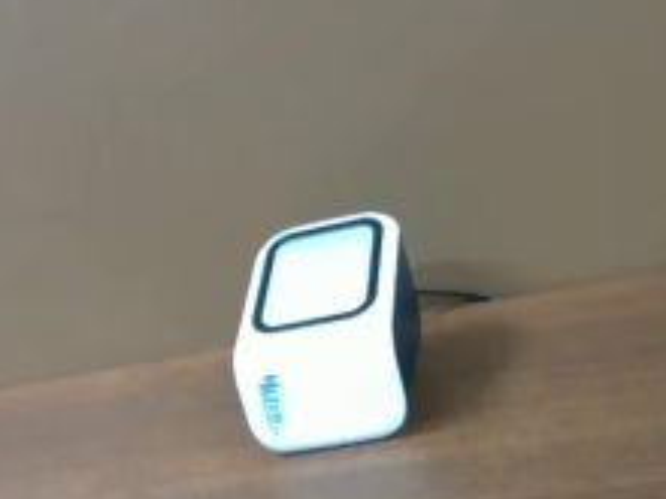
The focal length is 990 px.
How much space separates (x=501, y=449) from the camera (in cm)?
47.1

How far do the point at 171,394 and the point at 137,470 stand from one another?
0.305 feet

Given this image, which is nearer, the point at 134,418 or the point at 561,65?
the point at 561,65

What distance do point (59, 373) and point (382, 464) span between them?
0.341 metres

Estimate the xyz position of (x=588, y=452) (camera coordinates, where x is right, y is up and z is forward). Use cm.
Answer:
(12.0, -9.5, 44.4)

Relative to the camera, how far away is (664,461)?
418mm

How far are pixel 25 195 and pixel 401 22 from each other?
285mm

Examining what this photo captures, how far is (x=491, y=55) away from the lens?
1.885 feet

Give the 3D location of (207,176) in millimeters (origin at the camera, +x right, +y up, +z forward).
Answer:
(-79, 46, 652)

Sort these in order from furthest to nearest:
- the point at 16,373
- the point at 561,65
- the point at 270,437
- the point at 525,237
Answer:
the point at 16,373
the point at 525,237
the point at 561,65
the point at 270,437

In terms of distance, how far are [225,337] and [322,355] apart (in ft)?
0.681

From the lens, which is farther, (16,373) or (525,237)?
(16,373)

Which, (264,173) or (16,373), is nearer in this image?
(264,173)

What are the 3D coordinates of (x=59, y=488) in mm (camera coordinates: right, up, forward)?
(-157, -139, 581)

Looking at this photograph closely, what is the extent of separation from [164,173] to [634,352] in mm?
323

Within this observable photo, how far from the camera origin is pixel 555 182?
595 millimetres

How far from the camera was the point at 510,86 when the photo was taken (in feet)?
1.900

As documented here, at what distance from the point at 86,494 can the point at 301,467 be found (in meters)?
0.135

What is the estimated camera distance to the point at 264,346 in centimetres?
52.0

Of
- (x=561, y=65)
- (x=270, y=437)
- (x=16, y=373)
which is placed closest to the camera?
(x=270, y=437)

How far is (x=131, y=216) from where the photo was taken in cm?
67.8

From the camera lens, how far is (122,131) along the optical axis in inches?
25.75

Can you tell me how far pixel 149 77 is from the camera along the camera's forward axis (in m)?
0.634
